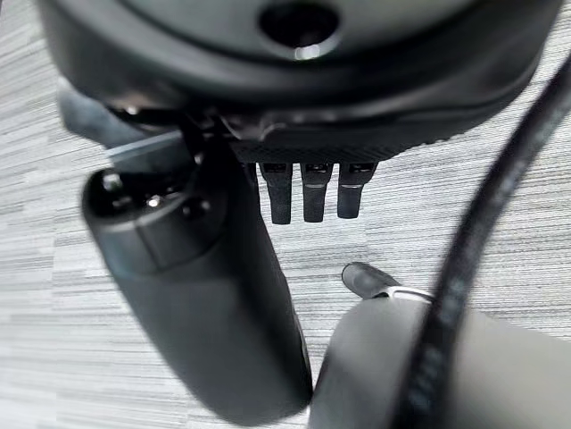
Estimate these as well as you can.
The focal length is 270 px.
(1) Identify whichever of pixel x=28, y=146 and pixel x=277, y=177 lies farther from the camera. Answer in JSON.
Solution: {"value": "pixel x=28, y=146"}
(2) Give me the direct distance from pixel x=378, y=122 to pixel x=510, y=240. Give it in inches. Answer in JSON.
Solution: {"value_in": 24.8}
(3) farther from camera: pixel x=510, y=240 or pixel x=386, y=400? Answer in JSON.
Solution: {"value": "pixel x=510, y=240"}
(4) In this photo, does pixel x=378, y=122 lie less than 1 inch from the point the shot was taken from? Answer in JSON.
Solution: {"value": false}
(5) Camera-to-pixel x=362, y=348 range in inches? Answer in JSON.
Solution: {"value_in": 3.8}
(6) what depth is pixel x=120, y=283 at
Give it in inches. Answer in JSON.
Solution: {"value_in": 3.1}
(7) Straight-line distance, pixel x=120, y=283 to pixel x=277, y=177 in inches? Answer in JSON.
Solution: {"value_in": 3.9}
